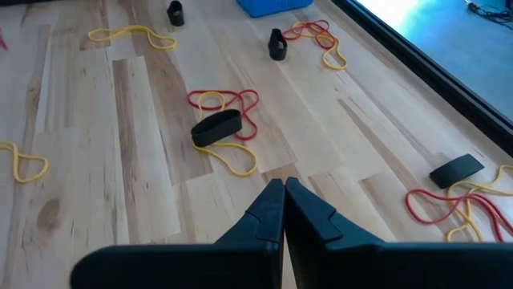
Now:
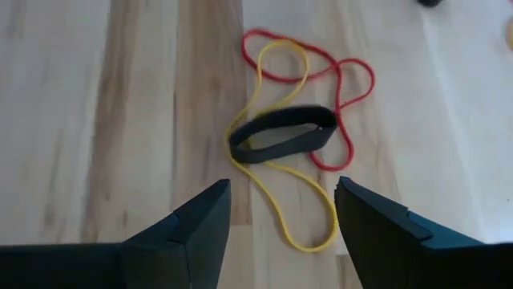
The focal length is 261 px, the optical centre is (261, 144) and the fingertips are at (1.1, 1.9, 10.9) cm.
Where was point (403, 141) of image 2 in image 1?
[282, 117]
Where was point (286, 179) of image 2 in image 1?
[226, 148]
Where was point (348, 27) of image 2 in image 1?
[241, 78]
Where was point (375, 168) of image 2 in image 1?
[270, 132]
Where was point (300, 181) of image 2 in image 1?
[233, 147]
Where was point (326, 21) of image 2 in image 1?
[229, 79]
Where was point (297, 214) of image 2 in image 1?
[235, 161]
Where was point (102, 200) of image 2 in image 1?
[133, 181]
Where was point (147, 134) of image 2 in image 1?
[149, 148]
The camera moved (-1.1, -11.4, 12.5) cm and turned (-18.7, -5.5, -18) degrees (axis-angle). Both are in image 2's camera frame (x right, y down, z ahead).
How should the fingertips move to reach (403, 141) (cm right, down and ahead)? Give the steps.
In image 1: (282, 117)
Lens distortion: small
With the camera's turn undone = (282, 117) rotated by (18.7, 5.5, 18) degrees = (333, 38)
Shift in y = 38 - 141 = -103 px
Pixels from centre = 38 - 144 = -106 px
Depth = (focal length * move down - pixels from centre * move ahead) / shift = (261 * (-11.4) - (-106) * 12.5) / (-103) = (-2975.4 - (-1325)) / (-103) = -1650.4 / (-103) = 16.0 cm
Right of the camera = (x - centre x) * depth / focal length = (403 - 261) * 16.0 / 261 = 8.7 cm
Down from the camera = (y - centre y) * depth / focal length = (141 - 144) * 16.0 / 261 = -0.2 cm
Offset = (right, down, depth) - fingertips = (8.7, -0.2, 16.0) - (1.1, 1.9, 10.9) = (7.6, -2.1, 5.1) cm
Between the fingers? no
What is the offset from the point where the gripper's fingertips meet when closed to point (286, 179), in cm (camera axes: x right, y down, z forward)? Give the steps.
In image 1: (226, 148)
Lens distortion: small
With the camera's turn undone = (226, 148) rotated by (18.7, 5.5, 18) degrees = (264, 54)
Shift in y = 54 - 179 = -125 px
Pixels from centre = 54 - 144 = -90 px
Depth = (focal length * move down - pixels from centre * move ahead) / shift = (261 * (-11.4) - (-90) * 12.5) / (-125) = (-2975.4 - (-1125)) / (-125) = -1850.4 / (-125) = 14.8 cm
Right of the camera = (x - centre x) * depth / focal length = (286 - 261) * 14.8 / 261 = 1.4 cm
Down from the camera = (y - centre y) * depth / focal length = (179 - 144) * 14.8 / 261 = 2.0 cm
Offset = (right, down, depth) - fingertips = (1.4, 2.0, 14.8) - (1.1, 1.9, 10.9) = (0.3, 0.1, 3.9) cm
Between the fingers? no
